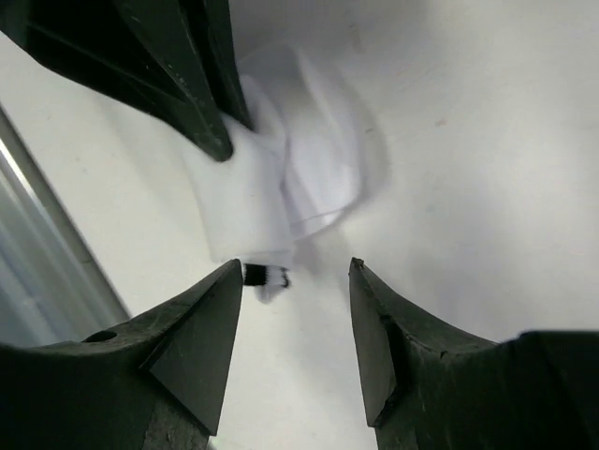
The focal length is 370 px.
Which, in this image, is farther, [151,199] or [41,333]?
[41,333]

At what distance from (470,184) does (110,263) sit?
22.9 centimetres

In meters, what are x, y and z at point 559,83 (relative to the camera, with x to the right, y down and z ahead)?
(0.099, -0.055, 0.143)

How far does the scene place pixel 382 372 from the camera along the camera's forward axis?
0.082 meters

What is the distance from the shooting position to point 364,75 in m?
0.163

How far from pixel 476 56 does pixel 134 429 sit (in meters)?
0.167

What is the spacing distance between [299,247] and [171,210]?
0.081m

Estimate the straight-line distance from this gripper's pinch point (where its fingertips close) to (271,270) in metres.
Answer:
0.014

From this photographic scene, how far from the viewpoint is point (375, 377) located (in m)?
0.090

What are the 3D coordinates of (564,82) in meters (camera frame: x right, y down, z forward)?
(0.101, -0.055, 0.143)

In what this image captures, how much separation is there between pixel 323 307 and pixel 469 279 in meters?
0.080

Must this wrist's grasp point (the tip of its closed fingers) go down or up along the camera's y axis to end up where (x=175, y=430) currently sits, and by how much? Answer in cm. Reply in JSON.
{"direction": "down", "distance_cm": 2.7}

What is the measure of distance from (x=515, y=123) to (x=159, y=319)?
153 mm

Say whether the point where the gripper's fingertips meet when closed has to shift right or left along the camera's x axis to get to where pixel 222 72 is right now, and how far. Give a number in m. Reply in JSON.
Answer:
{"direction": "left", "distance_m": 0.025}

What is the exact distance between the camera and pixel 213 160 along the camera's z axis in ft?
0.534

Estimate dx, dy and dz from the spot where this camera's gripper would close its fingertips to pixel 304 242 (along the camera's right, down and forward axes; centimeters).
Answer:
(0.4, -0.8, 5.2)

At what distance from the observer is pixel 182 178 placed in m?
0.209

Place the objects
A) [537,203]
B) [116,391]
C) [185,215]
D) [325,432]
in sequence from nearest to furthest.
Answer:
[116,391]
[537,203]
[185,215]
[325,432]

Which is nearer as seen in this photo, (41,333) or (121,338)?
(121,338)

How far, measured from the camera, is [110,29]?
0.117m

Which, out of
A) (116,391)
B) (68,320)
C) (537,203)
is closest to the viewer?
(116,391)

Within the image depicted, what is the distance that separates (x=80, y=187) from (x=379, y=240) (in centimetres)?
19.1

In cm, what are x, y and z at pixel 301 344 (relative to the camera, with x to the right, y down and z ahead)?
(-0.3, 7.4, 22.6)

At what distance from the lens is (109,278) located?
25.6 cm

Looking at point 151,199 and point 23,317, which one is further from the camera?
point 23,317

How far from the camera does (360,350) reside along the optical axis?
0.117 meters

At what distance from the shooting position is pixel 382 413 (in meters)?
0.083
